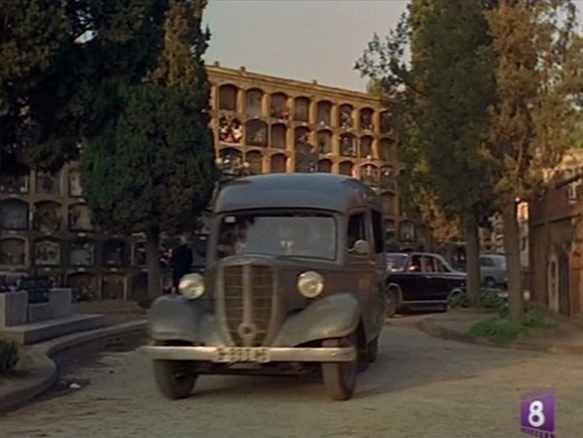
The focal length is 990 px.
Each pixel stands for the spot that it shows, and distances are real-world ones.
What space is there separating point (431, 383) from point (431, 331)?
7591 mm

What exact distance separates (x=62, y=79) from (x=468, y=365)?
683cm

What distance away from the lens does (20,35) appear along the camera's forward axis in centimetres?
921

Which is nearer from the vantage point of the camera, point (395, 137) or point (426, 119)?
point (426, 119)

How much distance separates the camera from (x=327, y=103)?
32012 mm

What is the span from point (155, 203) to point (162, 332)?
571 inches

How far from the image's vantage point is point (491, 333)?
56.5ft

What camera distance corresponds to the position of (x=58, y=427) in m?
8.63

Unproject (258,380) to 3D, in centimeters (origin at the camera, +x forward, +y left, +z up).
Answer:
(1206, 40, -197)

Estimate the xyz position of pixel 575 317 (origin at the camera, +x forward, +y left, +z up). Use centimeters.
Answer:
(2014, -574, -198)

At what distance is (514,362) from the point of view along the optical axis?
14243 mm

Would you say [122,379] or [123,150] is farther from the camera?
[123,150]

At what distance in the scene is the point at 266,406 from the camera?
10.1 m

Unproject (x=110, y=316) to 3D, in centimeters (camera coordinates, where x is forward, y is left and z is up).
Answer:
(2199, 403, -216)

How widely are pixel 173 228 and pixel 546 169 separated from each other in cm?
1074

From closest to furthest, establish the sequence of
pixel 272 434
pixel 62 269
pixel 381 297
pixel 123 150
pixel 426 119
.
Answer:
pixel 272 434 → pixel 381 297 → pixel 426 119 → pixel 123 150 → pixel 62 269

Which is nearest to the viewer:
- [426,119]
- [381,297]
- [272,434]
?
[272,434]

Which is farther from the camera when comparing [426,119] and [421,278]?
[421,278]

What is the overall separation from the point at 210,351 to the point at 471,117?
30.3 ft

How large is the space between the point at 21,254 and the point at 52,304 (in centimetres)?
1231

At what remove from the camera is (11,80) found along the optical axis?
30.5 ft

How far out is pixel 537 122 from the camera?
16.9 metres

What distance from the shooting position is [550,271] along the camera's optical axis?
23.0 m
